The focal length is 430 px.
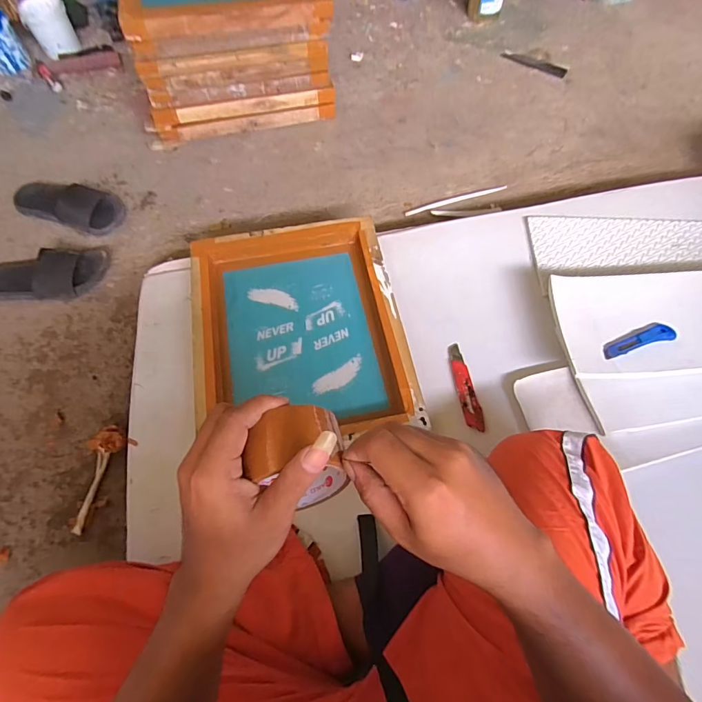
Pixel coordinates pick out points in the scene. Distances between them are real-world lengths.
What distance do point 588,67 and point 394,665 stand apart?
1.496 metres

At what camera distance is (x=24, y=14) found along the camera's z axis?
1.160m

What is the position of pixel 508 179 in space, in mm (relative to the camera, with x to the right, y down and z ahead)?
(387, -421, 1051)

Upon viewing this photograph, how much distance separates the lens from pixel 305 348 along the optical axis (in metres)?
0.791

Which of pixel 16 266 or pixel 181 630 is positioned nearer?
pixel 181 630

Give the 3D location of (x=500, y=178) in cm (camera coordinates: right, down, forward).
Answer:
(36.7, -42.4, 105.2)

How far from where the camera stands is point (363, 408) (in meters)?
0.740

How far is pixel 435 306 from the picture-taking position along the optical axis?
82.6 cm

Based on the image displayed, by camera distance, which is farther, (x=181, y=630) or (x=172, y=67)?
(x=172, y=67)

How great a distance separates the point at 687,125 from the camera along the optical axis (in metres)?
1.091

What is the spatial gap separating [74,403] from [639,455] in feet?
3.251

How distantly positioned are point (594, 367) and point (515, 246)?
303mm

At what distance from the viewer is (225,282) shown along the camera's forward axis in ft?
2.772

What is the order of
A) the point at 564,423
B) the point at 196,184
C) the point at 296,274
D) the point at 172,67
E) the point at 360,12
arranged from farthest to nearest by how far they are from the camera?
the point at 360,12 → the point at 196,184 → the point at 172,67 → the point at 296,274 → the point at 564,423

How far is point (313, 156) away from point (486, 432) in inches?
31.81

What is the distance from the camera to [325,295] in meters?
0.836

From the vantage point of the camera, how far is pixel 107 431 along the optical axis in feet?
2.474

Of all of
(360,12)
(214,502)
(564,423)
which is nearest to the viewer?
(214,502)

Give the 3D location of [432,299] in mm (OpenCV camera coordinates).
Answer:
(157, -100, 832)

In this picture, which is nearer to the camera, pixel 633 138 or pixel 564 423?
pixel 564 423

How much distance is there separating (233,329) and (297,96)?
66.6 cm

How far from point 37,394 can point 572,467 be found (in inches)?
36.45

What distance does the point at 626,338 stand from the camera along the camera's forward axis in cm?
72.2
